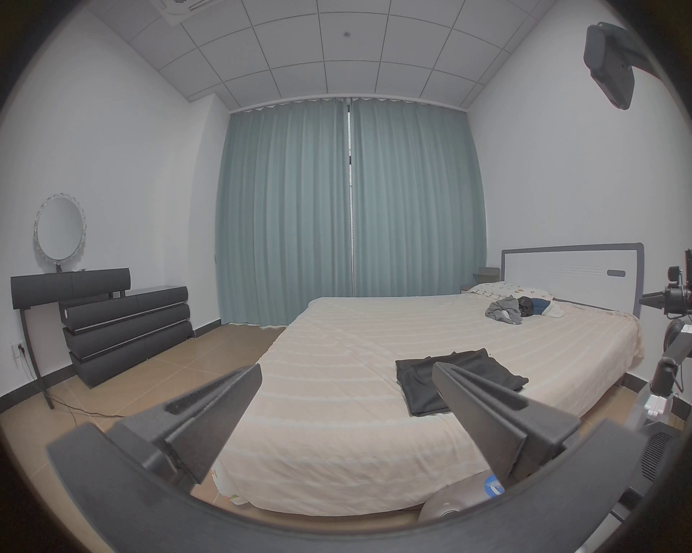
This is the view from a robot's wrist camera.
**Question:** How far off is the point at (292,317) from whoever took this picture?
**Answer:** About 206.6 centimetres

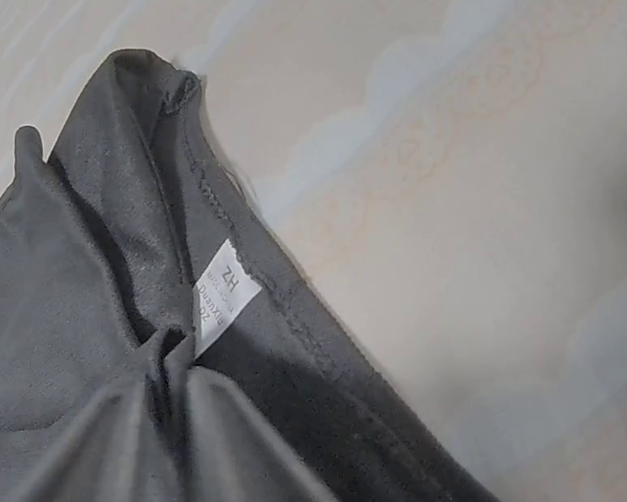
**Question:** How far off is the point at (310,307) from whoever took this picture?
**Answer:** About 10.4 centimetres

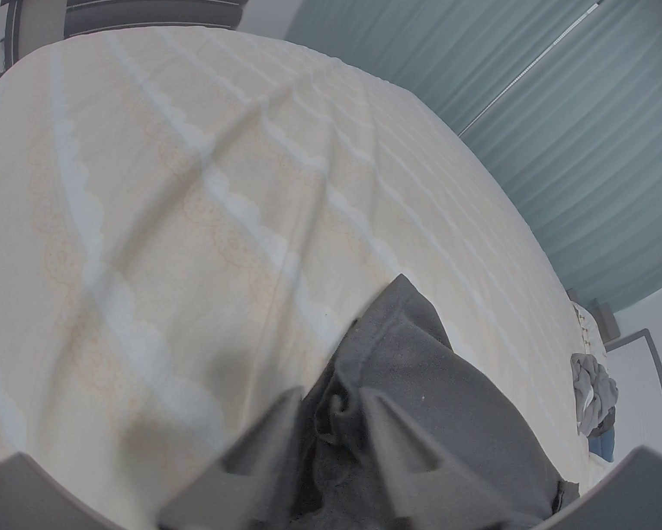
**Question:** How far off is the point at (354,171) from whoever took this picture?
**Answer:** About 18.9 centimetres

